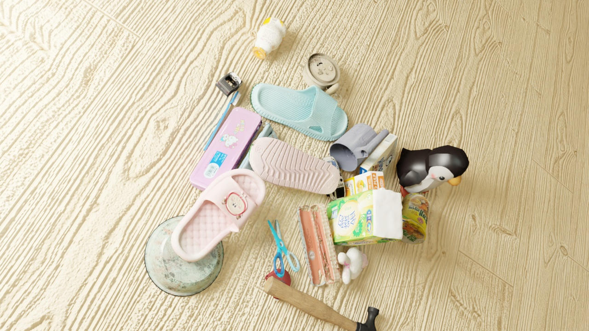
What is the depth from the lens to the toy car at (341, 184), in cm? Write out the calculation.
Edge pixels: (330, 156), (335, 199)
Real span across the line of sight: about 10.6 cm
Span in pixels = sqrt((335 - 330)^2 + (199 - 156)^2) = 43 px
Focal length: about 420 px
Depth = focal length * real span / span in pixels = 420 * 10.6 / 43 = 103.5 cm
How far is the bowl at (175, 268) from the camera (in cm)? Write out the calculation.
Edge pixels: (149, 237), (213, 281)
Real span across the line of sight: about 15.2 cm
Span in pixels = sqrt((213 - 149)^2 + (281 - 237)^2) = 78 px
Depth = focal length * real span / span in pixels = 420 * 15.2 / 78 = 81.8 cm
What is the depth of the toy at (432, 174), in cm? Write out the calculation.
Edge pixels: (397, 174), (468, 158)
Real span across the line of sight: about 19.2 cm
Span in pixels = sqrt((468 - 397)^2 + (174 - 158)^2) = 73 px
Depth = focal length * real span / span in pixels = 420 * 19.2 / 73 = 110.5 cm
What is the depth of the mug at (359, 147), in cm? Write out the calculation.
Edge pixels: (385, 129), (345, 171)
Real span across the line of sight: about 14.3 cm
Span in pixels = sqrt((385 - 345)^2 + (171 - 129)^2) = 58 px
Depth = focal length * real span / span in pixels = 420 * 14.3 / 58 = 103.6 cm
